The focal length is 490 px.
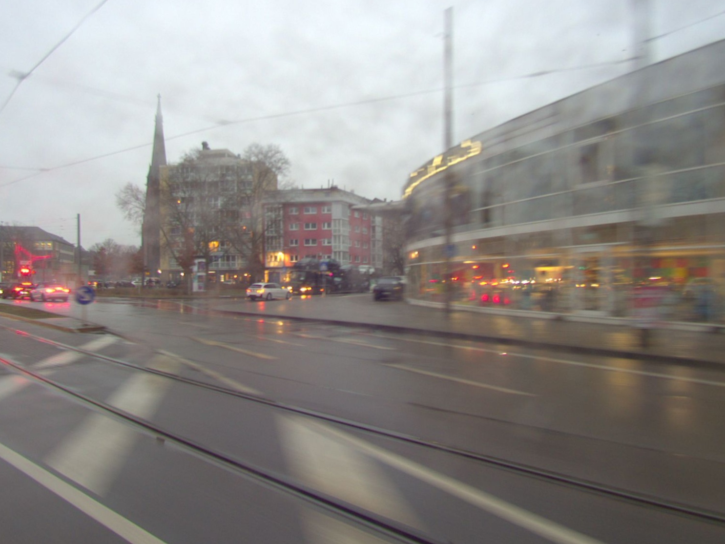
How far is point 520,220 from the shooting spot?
18.4 meters

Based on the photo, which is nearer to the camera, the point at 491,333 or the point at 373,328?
the point at 491,333

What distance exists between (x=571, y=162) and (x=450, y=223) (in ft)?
16.9

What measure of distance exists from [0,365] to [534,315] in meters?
15.8

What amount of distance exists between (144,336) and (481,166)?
50.0 ft

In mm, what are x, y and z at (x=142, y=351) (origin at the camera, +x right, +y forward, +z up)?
(-4653, 9922, -1637)

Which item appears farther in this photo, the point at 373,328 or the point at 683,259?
the point at 683,259

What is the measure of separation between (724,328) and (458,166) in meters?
11.8

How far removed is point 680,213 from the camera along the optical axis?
13581 millimetres

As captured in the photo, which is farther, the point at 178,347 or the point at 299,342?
the point at 299,342

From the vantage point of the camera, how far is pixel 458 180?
21786mm

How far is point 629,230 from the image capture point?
16.2 metres

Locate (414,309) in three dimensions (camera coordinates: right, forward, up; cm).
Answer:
(248, 2385, -177)

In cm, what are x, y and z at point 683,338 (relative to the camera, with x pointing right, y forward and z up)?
(710, 1155, -144)

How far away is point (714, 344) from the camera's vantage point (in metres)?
10.7

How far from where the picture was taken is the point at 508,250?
1930 centimetres

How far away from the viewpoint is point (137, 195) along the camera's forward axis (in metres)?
70.6

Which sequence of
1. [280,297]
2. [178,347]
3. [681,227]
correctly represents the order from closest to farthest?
[178,347] → [681,227] → [280,297]

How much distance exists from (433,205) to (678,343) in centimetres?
1451

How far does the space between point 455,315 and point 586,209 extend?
596 centimetres

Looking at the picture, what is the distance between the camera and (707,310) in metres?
13.8

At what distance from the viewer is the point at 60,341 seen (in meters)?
11.5

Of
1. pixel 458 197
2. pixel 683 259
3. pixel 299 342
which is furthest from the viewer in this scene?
pixel 683 259
